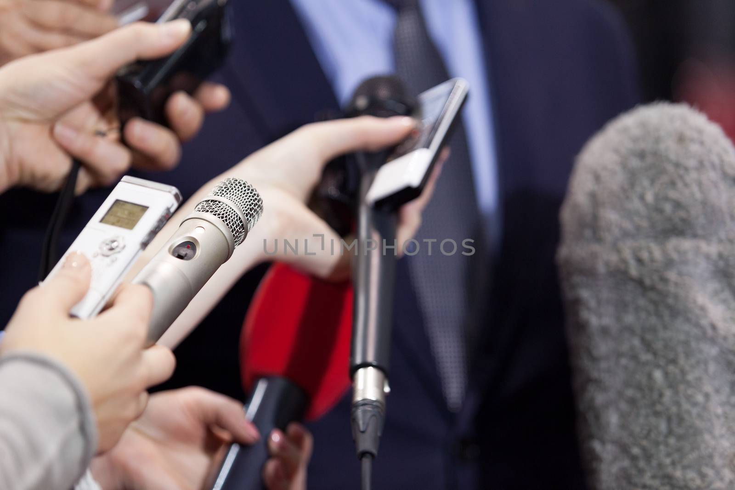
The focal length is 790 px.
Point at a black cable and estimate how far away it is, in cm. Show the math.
Location: (57, 222)
Opposite edges: (40, 280), (76, 160)
Apparent span = √((76 − 40)² + (280 − 160)²) = 125 px
Physical span ≈ 7.3 cm
Depth = focal length × physical span / apparent span = 790 × 7.3 / 125 = 46.1 cm
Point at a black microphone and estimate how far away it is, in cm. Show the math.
Location: (373, 279)
Opposite edges: (364, 485), (379, 76)
Apparent span = √((379 − 364)² + (485 − 76)²) = 409 px
Physical span ≈ 26.3 cm
Depth = focal length × physical span / apparent span = 790 × 26.3 / 409 = 50.8 cm
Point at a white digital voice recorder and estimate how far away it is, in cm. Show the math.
Location: (121, 236)
Opposite edges: (70, 312), (154, 183)
Apparent span = √((154 − 70)² + (312 − 183)²) = 154 px
Physical span ≈ 7.8 cm
Depth = focal length × physical span / apparent span = 790 × 7.8 / 154 = 40.0 cm
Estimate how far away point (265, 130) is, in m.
0.57
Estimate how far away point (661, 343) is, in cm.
55.5
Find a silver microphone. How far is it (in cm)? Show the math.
Location: (198, 250)
Opposite edges: (149, 341), (248, 183)
Apparent span = √((248 − 149)² + (341 − 183)²) = 186 px
Physical span ≈ 9.2 cm
Depth = focal length × physical span / apparent span = 790 × 9.2 / 186 = 39.1 cm
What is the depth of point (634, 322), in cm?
57.9
